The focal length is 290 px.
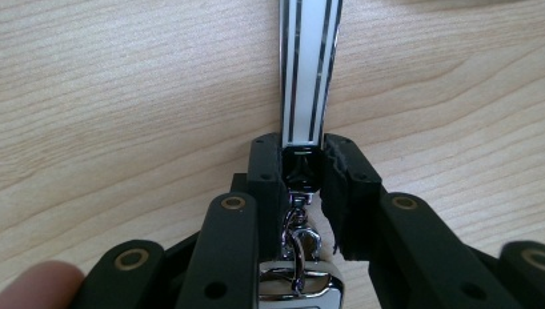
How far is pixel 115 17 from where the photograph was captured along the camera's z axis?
0.094m

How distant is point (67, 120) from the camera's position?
100mm

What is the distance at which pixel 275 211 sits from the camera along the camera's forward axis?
7.5 centimetres

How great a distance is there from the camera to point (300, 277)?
8.9cm

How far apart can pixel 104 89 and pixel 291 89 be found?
0.065 m

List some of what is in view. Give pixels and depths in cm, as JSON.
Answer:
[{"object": "white black-striped strap", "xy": [308, 68], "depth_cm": 8.2}]

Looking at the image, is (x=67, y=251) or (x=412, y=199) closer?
(x=412, y=199)

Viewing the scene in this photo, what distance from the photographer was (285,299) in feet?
0.285

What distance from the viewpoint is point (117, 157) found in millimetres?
104

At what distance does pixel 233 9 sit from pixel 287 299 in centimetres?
9.4

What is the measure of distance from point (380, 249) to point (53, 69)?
0.379 ft

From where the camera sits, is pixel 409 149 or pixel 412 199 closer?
pixel 412 199

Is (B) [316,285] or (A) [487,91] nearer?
(B) [316,285]

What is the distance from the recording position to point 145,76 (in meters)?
0.099

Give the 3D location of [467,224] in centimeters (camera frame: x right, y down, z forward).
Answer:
(8.2, 2.9, 12.1)

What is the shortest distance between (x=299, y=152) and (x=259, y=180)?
0.86 inches

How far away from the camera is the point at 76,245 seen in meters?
0.109

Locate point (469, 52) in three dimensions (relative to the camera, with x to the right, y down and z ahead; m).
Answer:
(0.073, -0.038, 0.106)
